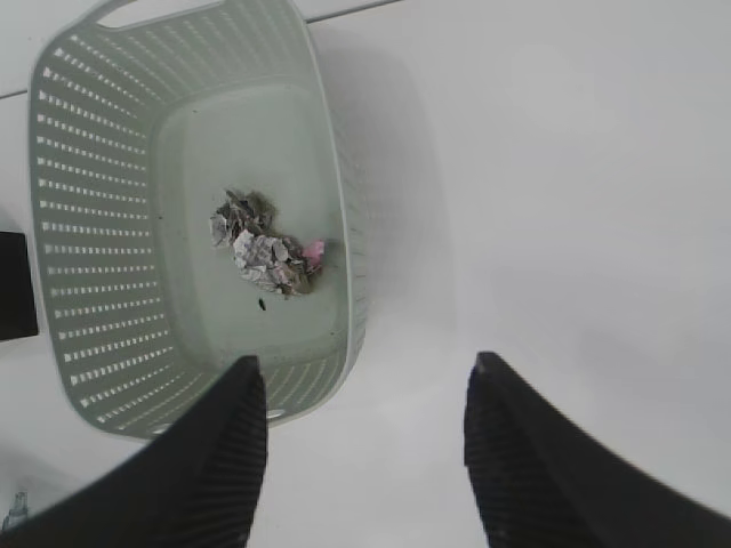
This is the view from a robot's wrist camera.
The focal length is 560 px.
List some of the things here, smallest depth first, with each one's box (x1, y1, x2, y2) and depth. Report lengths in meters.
1. pink crumpled wrapper: [302, 240, 326, 268]; 0.328 m
2. green plastic basket: [30, 0, 367, 438]; 0.356 m
3. black box: [0, 232, 39, 340]; 0.372 m

